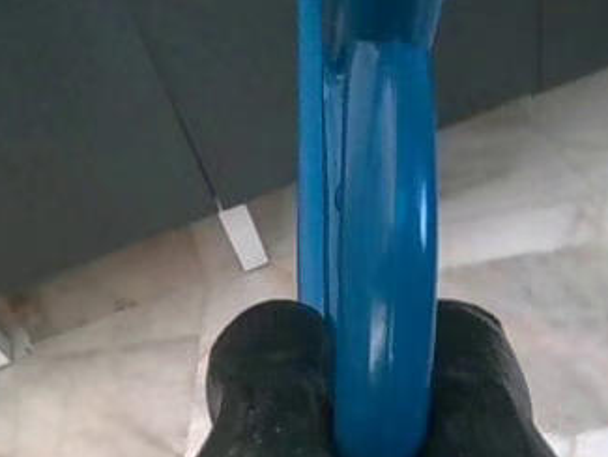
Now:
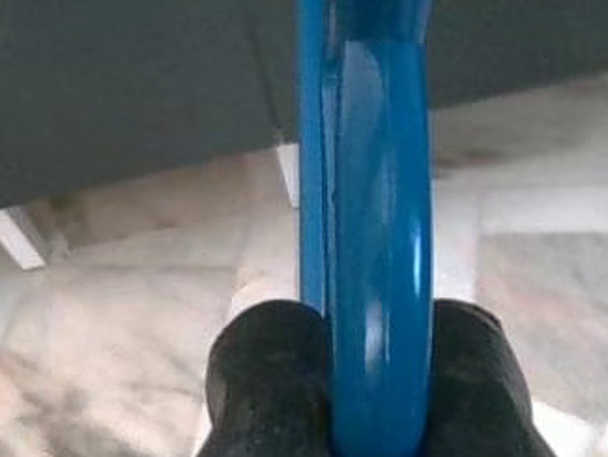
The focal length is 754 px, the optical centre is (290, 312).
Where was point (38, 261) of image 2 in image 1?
[2, 359]
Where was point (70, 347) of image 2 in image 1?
[43, 439]
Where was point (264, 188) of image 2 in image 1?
[215, 255]
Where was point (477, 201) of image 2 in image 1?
hidden
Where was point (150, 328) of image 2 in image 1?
[121, 409]
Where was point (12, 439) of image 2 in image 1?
out of view
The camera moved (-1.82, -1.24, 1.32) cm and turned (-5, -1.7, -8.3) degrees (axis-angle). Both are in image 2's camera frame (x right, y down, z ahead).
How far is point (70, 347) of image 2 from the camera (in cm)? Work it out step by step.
Match in image 1: (43, 439)
Lens distortion: small
With the camera's turn undone = (43, 439) rotated by (5, 1.7, 8.3) degrees = (59, 337)
Disparity in x = 59 - 70 = -11 px
Pixels from centre = 59 - 290 = -231 px
Depth = (focal length * move right - pixels from centre * move ahead) / disparity = (754 * (-1.82) - (-231) * 1.32) / (-11) = (-1372.28 - (-304.92)) / (-11) = -1067.36 / (-11) = 97.0 cm
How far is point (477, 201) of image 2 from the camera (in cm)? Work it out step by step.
Match in image 1: hidden, so can't triangulate
Depth by eye ≈ 97.1 cm
